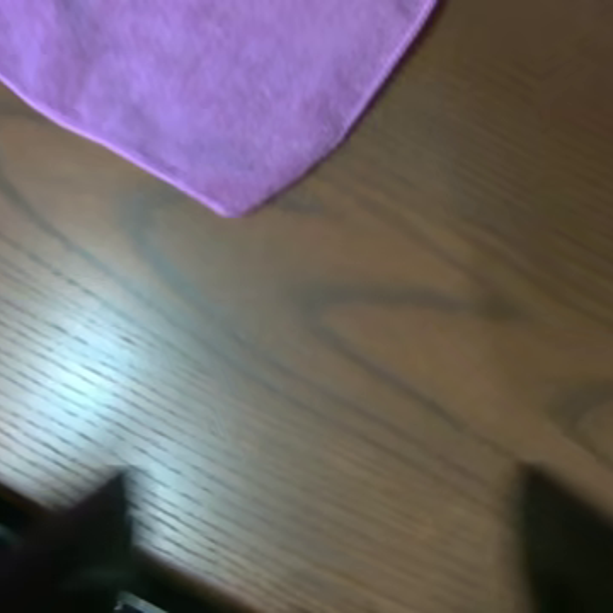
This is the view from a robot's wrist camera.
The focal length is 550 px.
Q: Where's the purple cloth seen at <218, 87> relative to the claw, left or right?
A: left
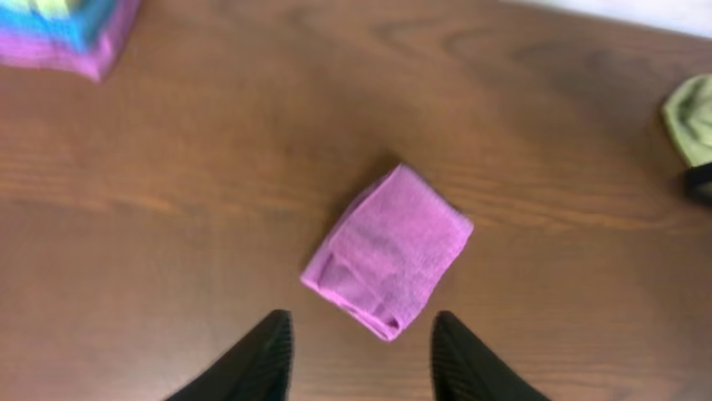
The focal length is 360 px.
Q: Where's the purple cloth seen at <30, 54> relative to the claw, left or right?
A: left
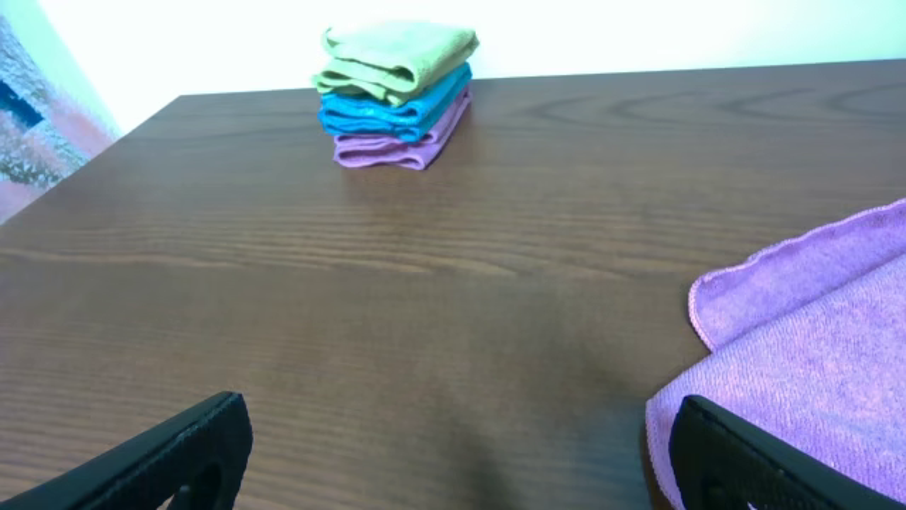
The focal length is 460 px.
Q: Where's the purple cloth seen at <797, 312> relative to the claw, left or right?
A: right
